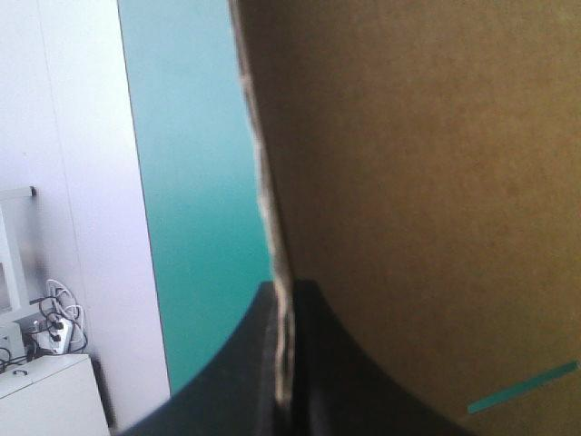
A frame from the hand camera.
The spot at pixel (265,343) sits 0.085 m from the camera.
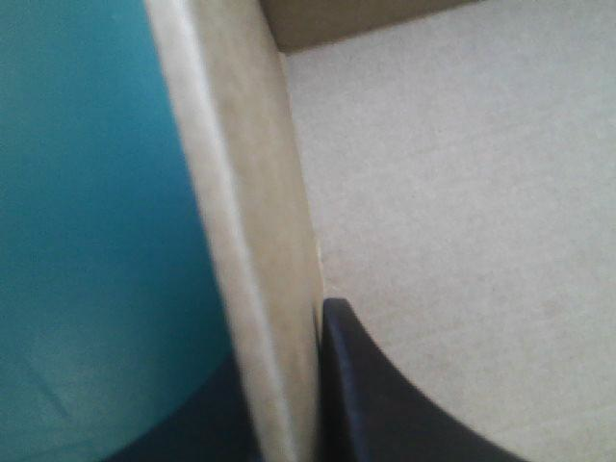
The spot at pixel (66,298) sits 0.158 m from the camera.
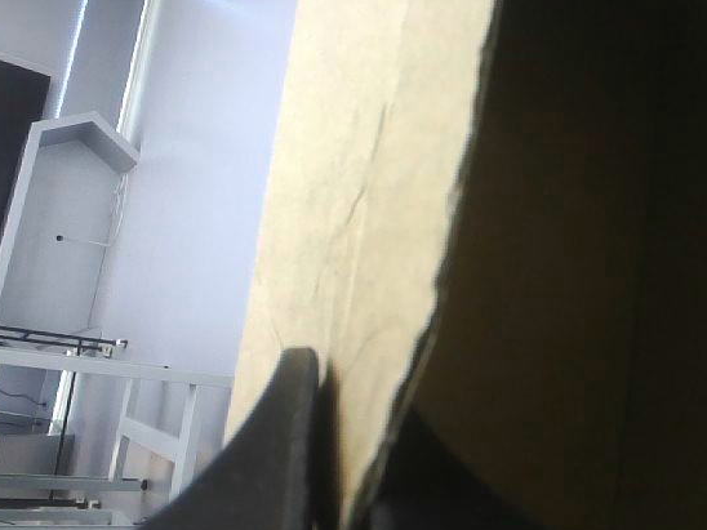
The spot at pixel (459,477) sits 0.077 m from the camera.
